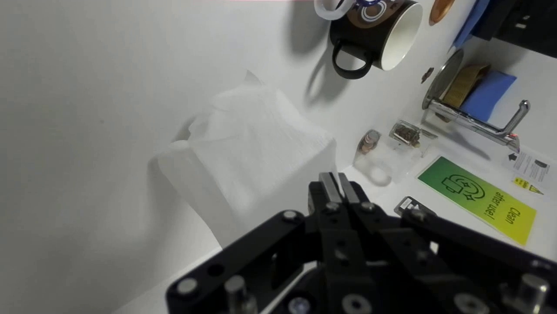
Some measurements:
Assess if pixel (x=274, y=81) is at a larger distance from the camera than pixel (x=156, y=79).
Yes.
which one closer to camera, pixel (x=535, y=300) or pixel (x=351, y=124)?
Between pixel (x=535, y=300) and pixel (x=351, y=124), the one more in the foreground is pixel (x=535, y=300).
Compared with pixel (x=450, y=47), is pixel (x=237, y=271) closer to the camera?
Yes.
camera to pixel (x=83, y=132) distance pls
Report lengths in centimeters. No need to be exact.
The range from the camera to pixel (x=83, y=132) is 26 cm.
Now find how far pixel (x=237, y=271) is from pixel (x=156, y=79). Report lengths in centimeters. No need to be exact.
The 3D distance between pixel (x=156, y=79) and pixel (x=237, y=271) comes to 24 cm.
